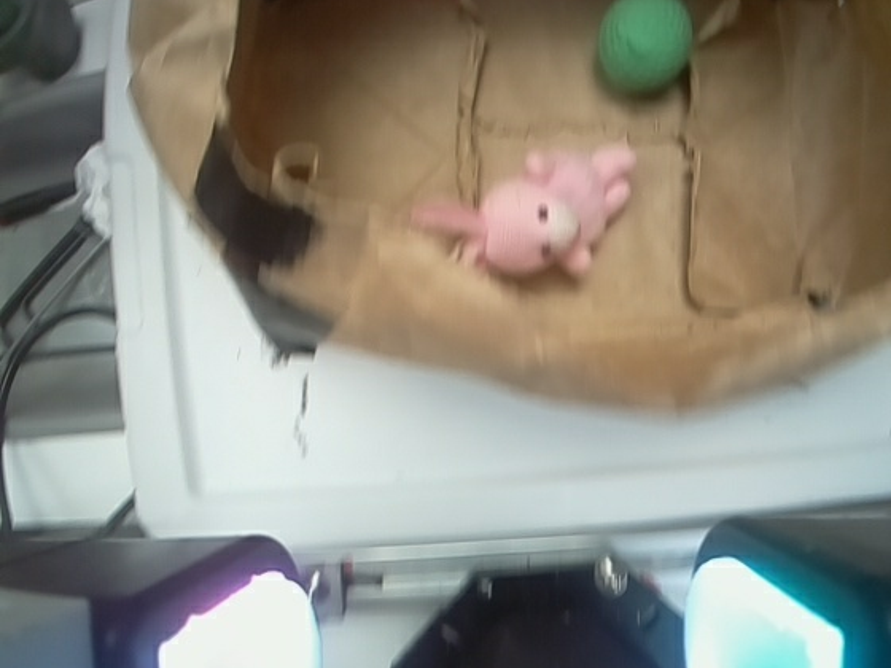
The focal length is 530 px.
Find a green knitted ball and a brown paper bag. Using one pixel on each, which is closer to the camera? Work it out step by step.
Green knitted ball: at (645, 43), depth ≈ 20.7 cm
Brown paper bag: at (818, 205), depth ≈ 23.8 cm
Depths: 20.7 < 23.8
Closer to the camera: green knitted ball
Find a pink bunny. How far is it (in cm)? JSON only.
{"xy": [543, 218], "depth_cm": 20.3}
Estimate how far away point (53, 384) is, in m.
0.271
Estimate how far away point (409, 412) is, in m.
0.252
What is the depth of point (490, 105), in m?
0.241
